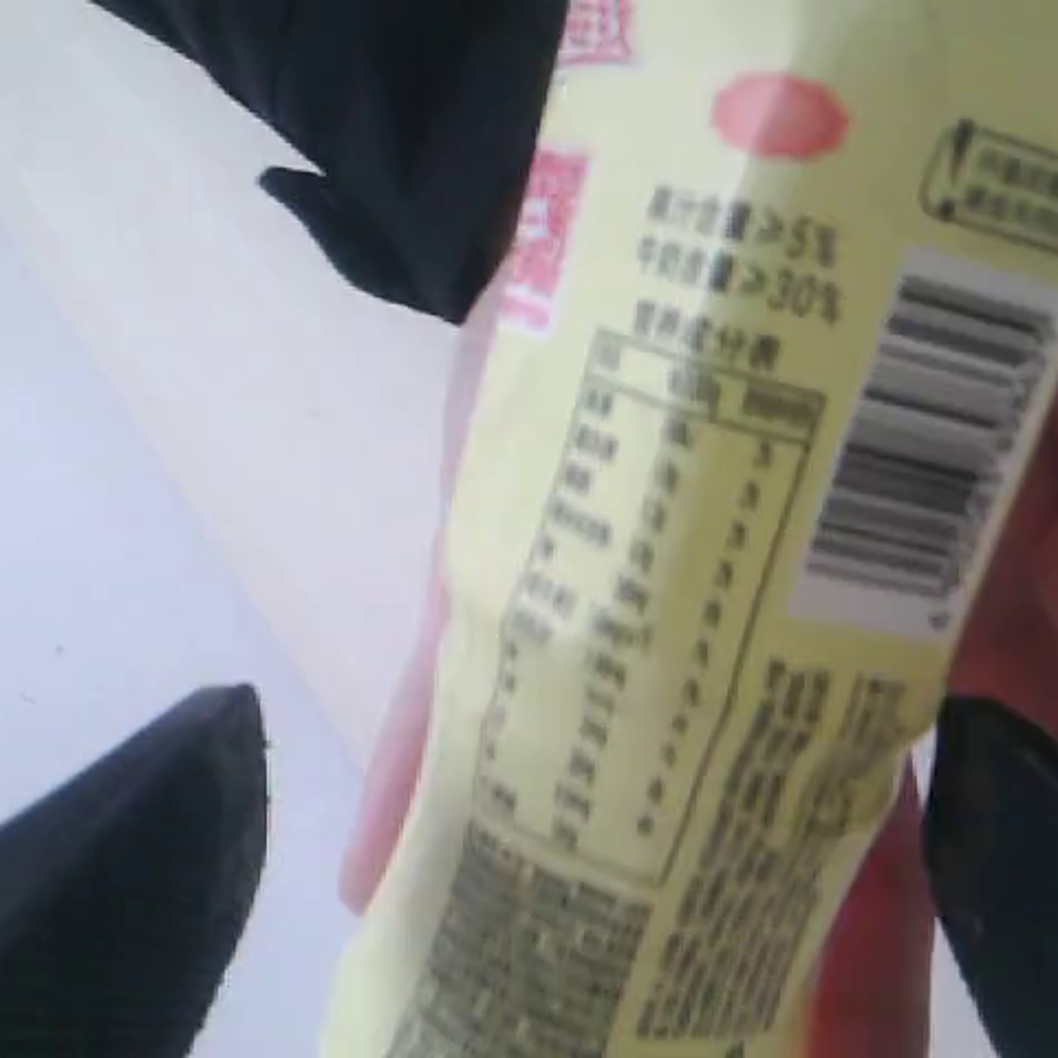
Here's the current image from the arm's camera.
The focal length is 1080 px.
| the black barcode size along longest axis | 2.4 cm. |
| the black barcode @ (962, 353) / the yellow label @ (818, 221) distance | 1.5 cm. |
